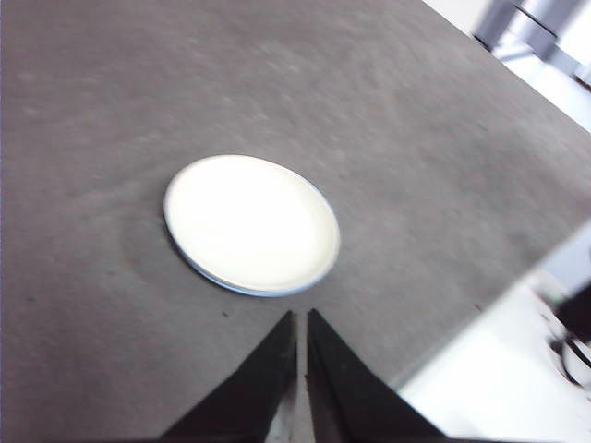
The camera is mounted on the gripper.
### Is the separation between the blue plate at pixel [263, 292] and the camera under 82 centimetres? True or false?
true

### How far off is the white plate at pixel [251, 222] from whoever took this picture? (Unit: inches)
approx. 20.4 inches

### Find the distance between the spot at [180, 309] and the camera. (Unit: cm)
approx. 43.0 centimetres

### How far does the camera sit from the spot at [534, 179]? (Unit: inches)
approx. 29.5 inches

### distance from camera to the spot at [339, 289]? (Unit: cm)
approx. 49.8 centimetres

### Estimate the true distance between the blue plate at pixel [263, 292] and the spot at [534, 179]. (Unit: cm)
approx. 56.3 centimetres

